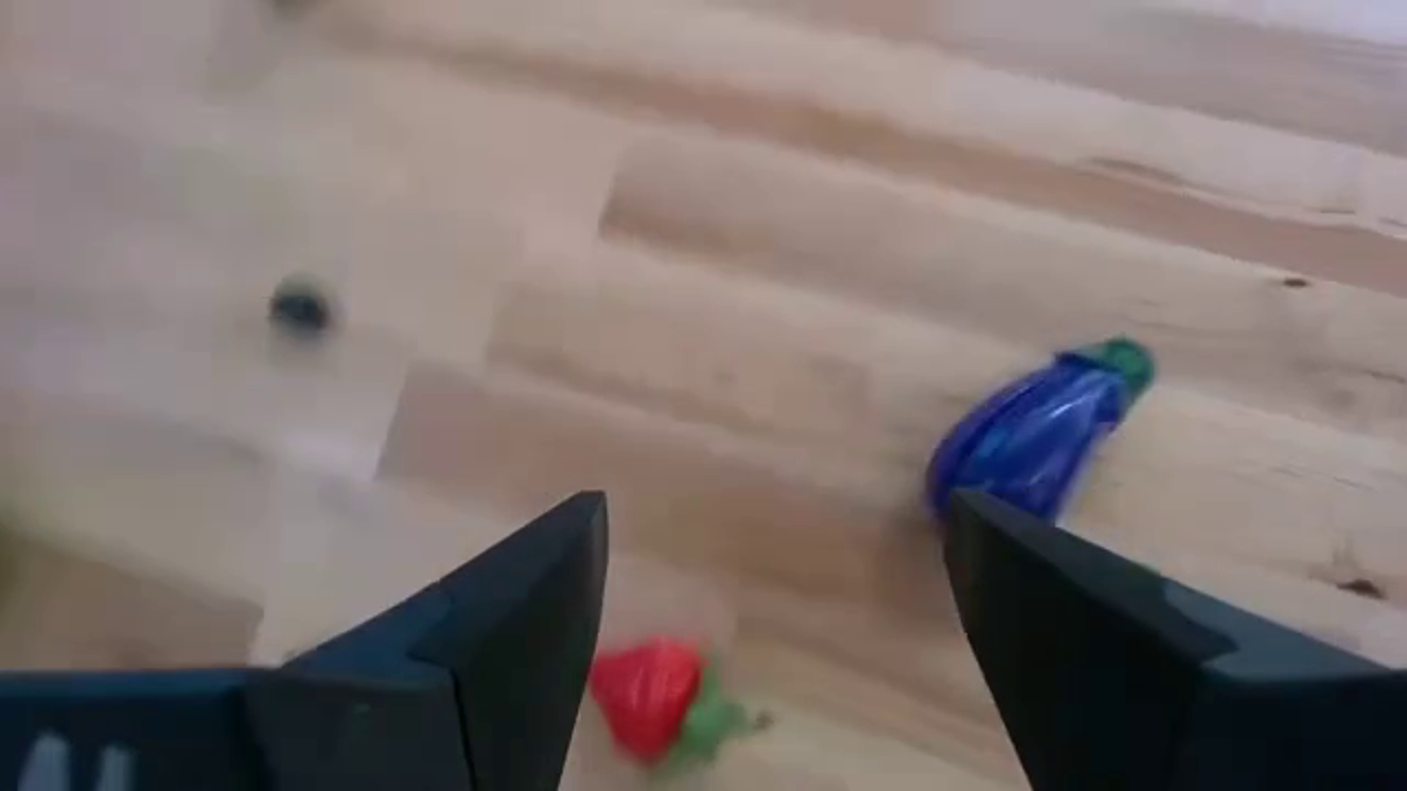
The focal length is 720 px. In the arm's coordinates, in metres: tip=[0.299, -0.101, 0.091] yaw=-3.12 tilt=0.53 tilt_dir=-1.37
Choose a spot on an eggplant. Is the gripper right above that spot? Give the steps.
Eggplant: pixel (1027, 431)
Where the gripper would land: (788, 516)
Error right in the picture ~ 0.062 m
Error up in the picture ~ 0.022 m
Picture right, in the arm's axes = (cos(yaw), sin(yaw)) = (cos(-3.12), sin(-3.12)) = (-1.000, -0.022)
Picture up, in the arm's axes = (-sin(yaw), cos(yaw)) = (0.022, -1.000)
Move = error right * picture right + error up * picture up = 0.062 * (-1.000, -0.022) + 0.022 * (0.022, -1.000) = (-0.062, -0.023) m
New position = tip + move = (0.299, -0.101) + (-0.062, -0.023) = (0.237, -0.124) m
Distance to move = sqrt((-0.062)**2 + (-0.023)**2) = 0.066 m
Lined up (within 0.02 m)? 0.066 >= 0.02, so no
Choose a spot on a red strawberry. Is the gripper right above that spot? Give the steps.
Red strawberry: pixel (656, 702)
Where the gripper would land: (788, 516)
Error right in the picture ~ -0.033 m
Error up in the picture ~ -0.046 m
Picture right, in the arm's axes = (cos(yaw), sin(yaw)) = (cos(-3.12), sin(-3.12)) = (-1.000, -0.022)
Picture up, in the arm's axes = (-sin(yaw), cos(yaw)) = (0.022, -1.000)
Move = error right * picture right + error up * picture up = -0.033 * (-1.000, -0.022) + (-0.046) * (0.022, -1.000) = (0.032, 0.047) m
New position = tip + move = (0.299, -0.101) + (0.032, 0.047) = (0.331, -0.054) m
Distance to move = sqrt(0.032**2 + 0.047**2) = 0.057 m
Lined up (within 0.02 m)? 0.057 >= 0.02, so no
